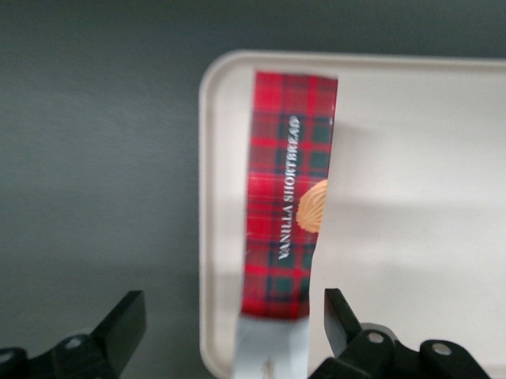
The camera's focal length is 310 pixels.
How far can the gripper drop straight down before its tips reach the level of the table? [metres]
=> 0.094
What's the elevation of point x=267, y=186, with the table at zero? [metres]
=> 0.103
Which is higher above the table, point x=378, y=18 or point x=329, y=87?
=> point x=329, y=87
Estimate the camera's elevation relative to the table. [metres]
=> 0.251
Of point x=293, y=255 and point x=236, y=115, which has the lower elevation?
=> point x=236, y=115
